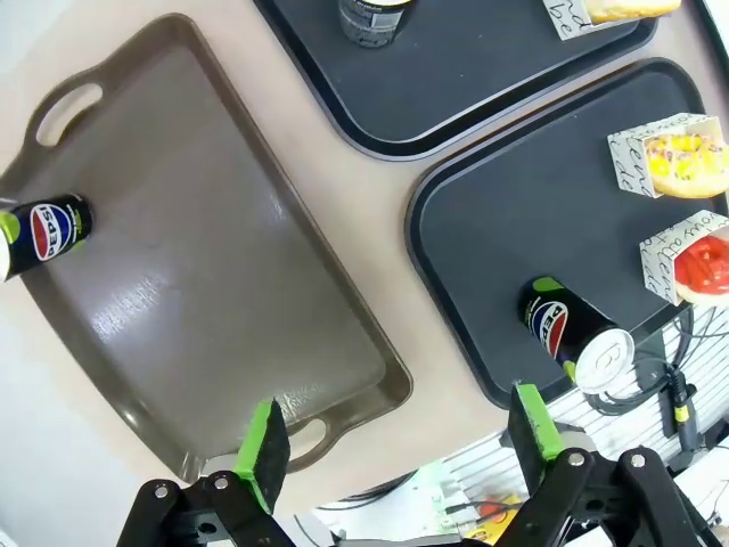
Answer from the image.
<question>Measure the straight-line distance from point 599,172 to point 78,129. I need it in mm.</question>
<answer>470 millimeters.</answer>
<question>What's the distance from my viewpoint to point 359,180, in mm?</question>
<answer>318 millimeters.</answer>
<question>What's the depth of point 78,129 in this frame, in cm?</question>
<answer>27.8 centimeters.</answer>
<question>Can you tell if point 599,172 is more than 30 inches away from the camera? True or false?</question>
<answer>False.</answer>
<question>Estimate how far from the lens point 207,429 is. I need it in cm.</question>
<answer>39.9 centimeters.</answer>
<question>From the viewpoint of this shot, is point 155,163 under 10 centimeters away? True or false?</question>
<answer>False.</answer>
